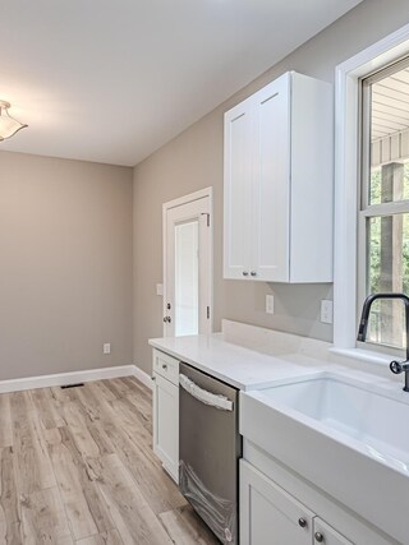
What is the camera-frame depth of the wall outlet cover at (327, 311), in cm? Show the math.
Opposite edges: (326, 299), (326, 323)
Physical size parallel to the image plane ≈ 13.2 cm
Size in the image = 323 − 299 = 24 px
Focal length ≈ 380 px
Depth = focal length × physical size / size in the image = 380 × 13.2 / 24 = 209.0 cm
